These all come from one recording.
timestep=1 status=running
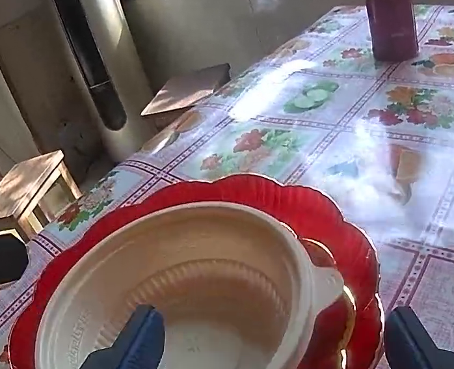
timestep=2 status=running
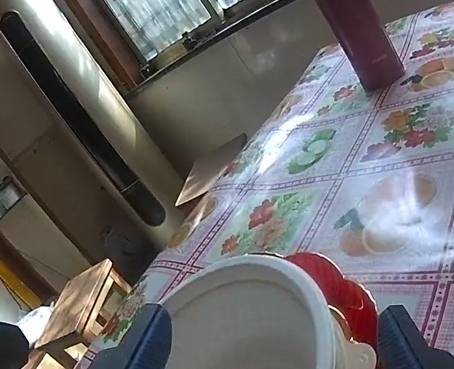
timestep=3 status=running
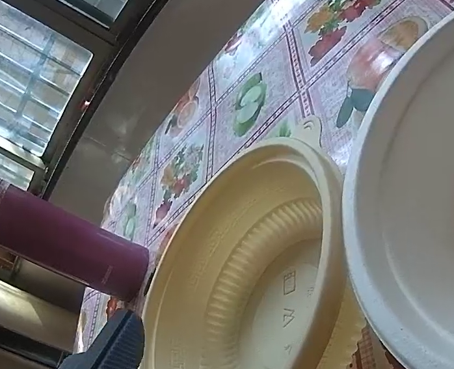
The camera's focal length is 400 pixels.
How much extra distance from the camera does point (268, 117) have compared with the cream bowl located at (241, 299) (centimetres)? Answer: ~9.8 centimetres
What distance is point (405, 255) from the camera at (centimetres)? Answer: ~10.9 centimetres
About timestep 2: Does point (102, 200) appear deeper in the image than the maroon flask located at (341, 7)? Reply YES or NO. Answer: YES
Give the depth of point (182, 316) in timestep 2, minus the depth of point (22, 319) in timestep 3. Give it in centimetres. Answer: -145.8 centimetres
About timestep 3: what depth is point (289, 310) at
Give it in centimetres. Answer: ~19.4 centimetres
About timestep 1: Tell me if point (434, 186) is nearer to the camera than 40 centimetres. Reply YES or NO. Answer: YES
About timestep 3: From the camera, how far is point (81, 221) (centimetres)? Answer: ~39.1 centimetres
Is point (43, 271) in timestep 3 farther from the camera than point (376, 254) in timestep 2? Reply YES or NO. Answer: YES
